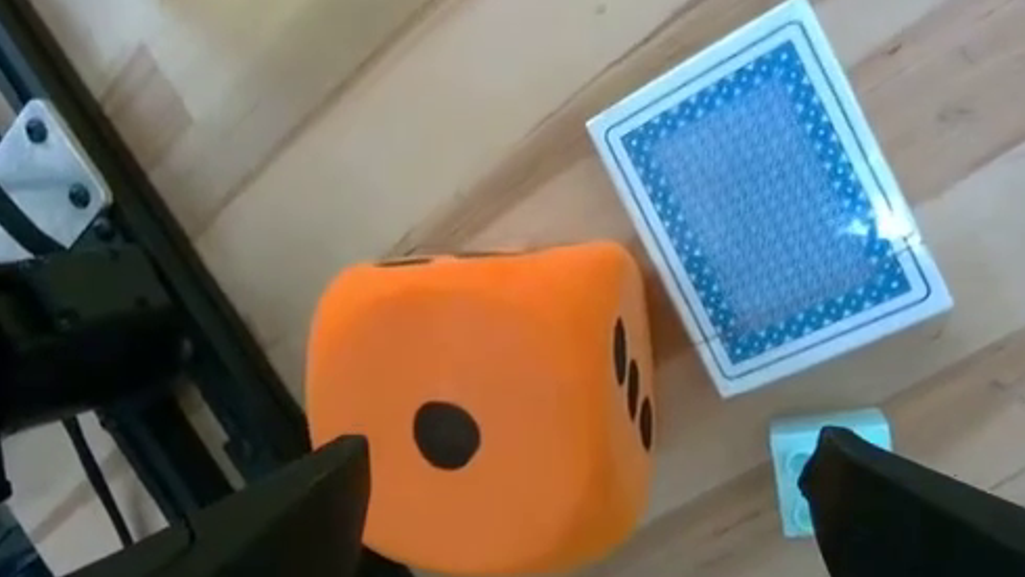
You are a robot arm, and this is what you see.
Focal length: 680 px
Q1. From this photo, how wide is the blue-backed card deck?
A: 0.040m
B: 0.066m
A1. B

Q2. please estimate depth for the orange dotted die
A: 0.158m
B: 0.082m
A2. A

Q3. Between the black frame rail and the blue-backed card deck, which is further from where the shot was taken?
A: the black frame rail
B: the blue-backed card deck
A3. A

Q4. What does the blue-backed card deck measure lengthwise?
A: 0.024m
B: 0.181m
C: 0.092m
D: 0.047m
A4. C

